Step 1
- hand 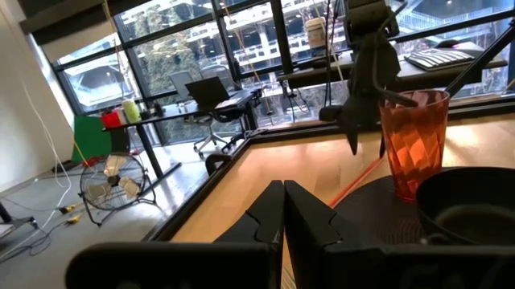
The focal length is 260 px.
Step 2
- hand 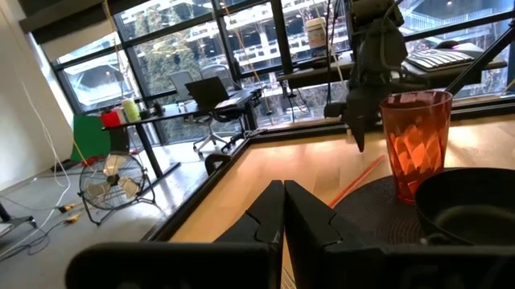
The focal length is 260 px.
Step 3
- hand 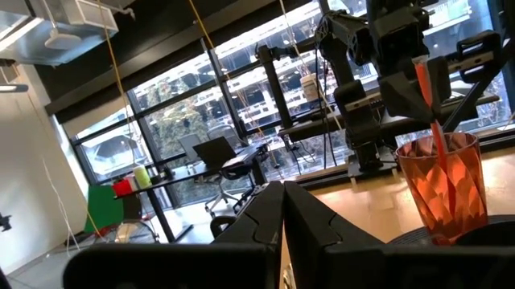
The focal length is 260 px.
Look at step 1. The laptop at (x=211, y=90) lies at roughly 2.32 m from the camera.
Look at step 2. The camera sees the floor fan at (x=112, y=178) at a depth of 2.47 m.
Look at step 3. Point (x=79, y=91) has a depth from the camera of 3.86 m.
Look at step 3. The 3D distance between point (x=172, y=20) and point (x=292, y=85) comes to 1.72 m.
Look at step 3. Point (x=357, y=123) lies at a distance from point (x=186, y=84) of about 3.33 m.
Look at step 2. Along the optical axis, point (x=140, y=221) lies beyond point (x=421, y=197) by 1.94 m.
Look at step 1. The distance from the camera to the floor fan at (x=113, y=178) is 2.47 m.
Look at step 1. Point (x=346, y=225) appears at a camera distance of 0.07 m.
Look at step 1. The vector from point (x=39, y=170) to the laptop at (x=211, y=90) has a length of 3.58 m.
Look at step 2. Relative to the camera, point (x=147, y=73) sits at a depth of 3.78 m.
